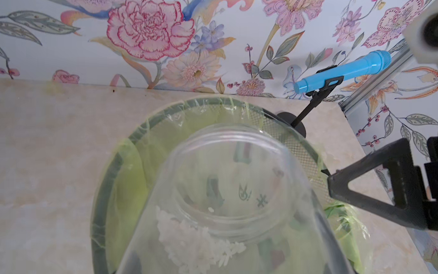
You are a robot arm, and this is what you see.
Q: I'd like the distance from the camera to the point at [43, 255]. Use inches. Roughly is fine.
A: 13 in
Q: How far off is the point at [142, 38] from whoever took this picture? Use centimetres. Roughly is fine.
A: 45 cm
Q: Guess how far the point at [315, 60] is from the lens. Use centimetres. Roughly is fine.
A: 61 cm
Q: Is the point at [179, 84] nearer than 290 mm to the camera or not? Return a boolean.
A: false
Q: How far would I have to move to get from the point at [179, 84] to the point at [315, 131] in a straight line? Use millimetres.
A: 447 mm
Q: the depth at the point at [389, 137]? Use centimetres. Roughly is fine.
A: 71 cm
